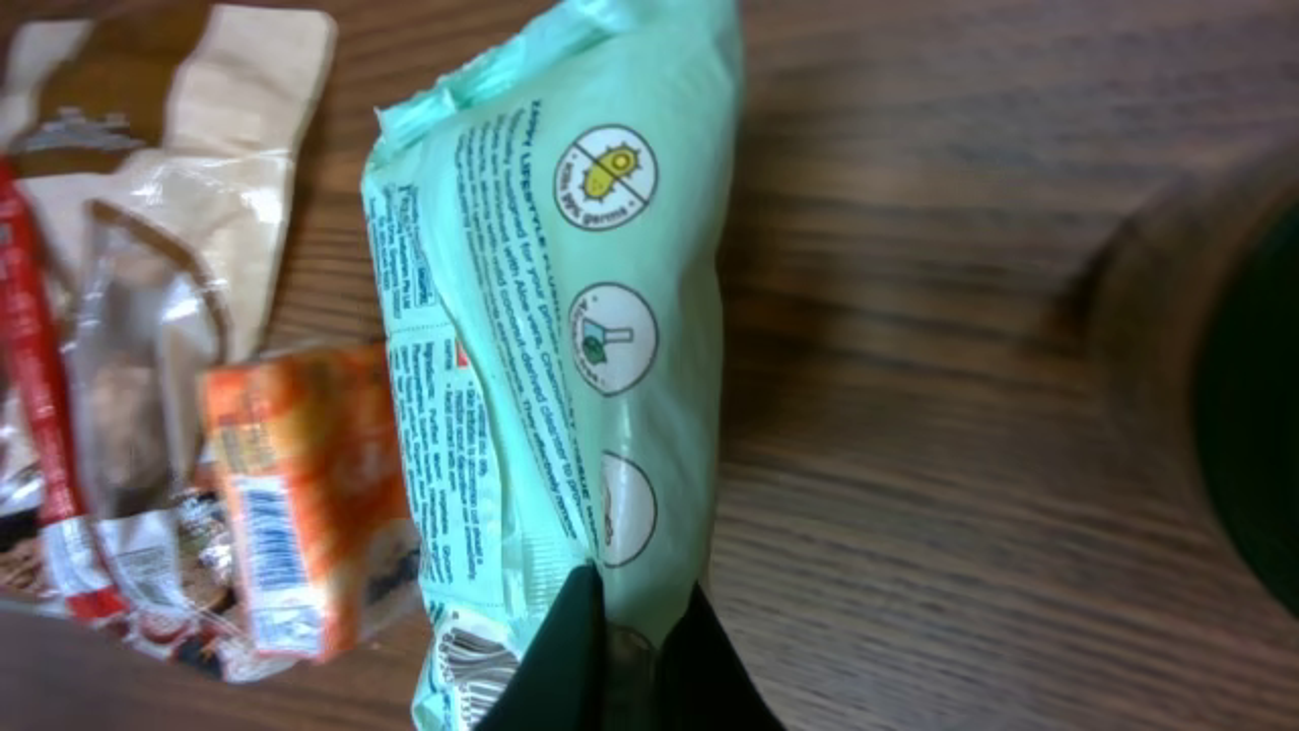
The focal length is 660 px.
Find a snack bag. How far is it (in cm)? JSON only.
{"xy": [295, 407], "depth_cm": 15.5}
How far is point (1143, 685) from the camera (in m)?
0.134
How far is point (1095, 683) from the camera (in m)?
0.138
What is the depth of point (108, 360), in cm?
20.9
